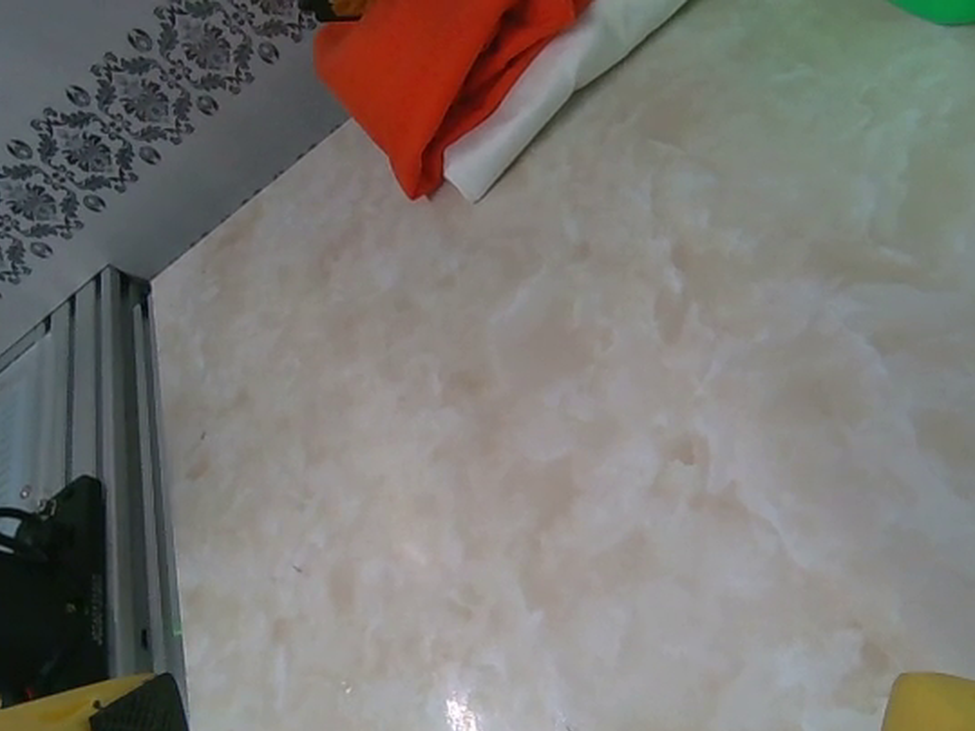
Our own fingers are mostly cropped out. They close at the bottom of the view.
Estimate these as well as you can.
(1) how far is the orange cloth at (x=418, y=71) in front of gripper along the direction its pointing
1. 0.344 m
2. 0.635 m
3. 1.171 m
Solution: 1.
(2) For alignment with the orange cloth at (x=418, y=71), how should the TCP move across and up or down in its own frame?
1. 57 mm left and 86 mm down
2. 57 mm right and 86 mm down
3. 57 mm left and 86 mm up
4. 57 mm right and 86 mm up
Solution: 3.
